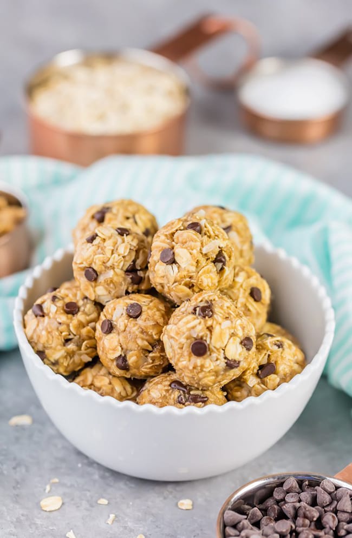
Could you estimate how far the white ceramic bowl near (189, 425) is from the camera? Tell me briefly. 47.2 cm or so.
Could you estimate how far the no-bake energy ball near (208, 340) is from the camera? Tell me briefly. 46.7 cm or so.
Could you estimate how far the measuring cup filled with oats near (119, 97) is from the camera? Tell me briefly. 78.5 cm or so.
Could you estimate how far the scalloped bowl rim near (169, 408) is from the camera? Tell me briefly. 46.7 cm or so.
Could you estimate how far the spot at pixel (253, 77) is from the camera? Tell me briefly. 85.0 cm or so.
